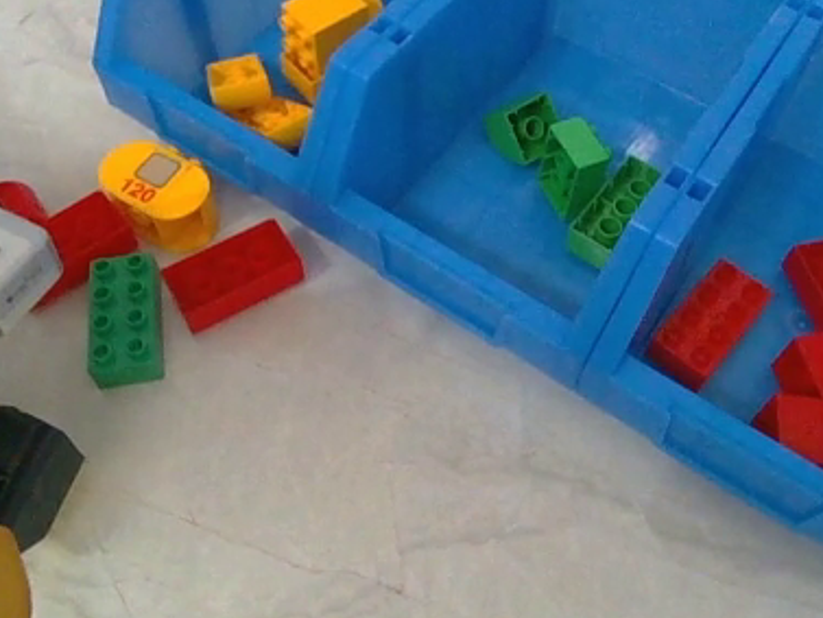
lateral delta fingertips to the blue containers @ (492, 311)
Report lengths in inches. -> I'd say 0.9 inches to the right.
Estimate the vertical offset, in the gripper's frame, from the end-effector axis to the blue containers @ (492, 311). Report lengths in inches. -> Move the gripper 4.9 inches down.
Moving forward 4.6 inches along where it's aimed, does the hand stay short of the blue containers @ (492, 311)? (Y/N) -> Y
